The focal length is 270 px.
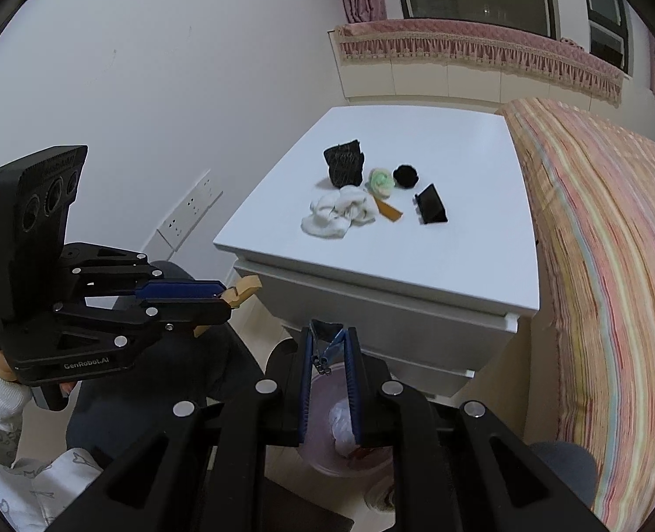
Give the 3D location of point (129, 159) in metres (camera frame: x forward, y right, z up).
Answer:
(0.469, -0.461, 0.253)

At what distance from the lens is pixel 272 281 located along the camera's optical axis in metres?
0.324

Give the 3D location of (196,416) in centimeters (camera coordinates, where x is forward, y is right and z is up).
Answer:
(6.2, -3.8, -4.3)

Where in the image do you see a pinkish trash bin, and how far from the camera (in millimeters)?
(348, 450), 499 millimeters

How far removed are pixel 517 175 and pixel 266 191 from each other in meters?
0.327

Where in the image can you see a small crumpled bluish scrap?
(330,340)

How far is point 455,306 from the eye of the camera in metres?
0.226

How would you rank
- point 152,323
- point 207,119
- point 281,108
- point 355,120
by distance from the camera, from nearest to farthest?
point 152,323, point 355,120, point 207,119, point 281,108

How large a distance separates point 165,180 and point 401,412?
0.726m

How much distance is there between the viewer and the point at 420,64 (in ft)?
3.935

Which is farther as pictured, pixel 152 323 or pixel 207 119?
pixel 207 119

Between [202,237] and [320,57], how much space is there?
3.938 ft

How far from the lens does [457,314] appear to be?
228 millimetres

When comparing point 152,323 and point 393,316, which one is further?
point 393,316

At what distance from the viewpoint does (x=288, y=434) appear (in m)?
0.065

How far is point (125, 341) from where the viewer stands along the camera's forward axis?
0.320 ft

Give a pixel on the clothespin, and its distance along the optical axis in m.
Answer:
[243,290], 0.162 m

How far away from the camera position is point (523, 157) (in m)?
0.513

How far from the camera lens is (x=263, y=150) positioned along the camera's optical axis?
93.6 centimetres

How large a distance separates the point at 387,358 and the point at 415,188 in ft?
0.855
